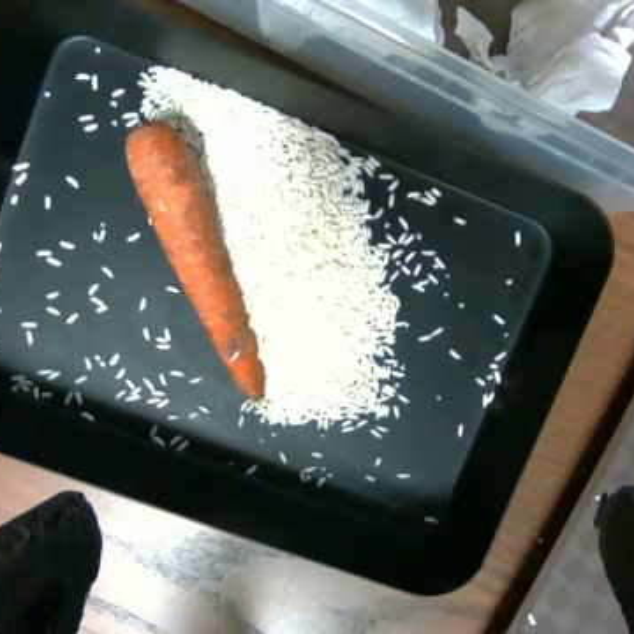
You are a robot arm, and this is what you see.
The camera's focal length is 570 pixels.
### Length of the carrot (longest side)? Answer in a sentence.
It comes to about 129 millimetres.

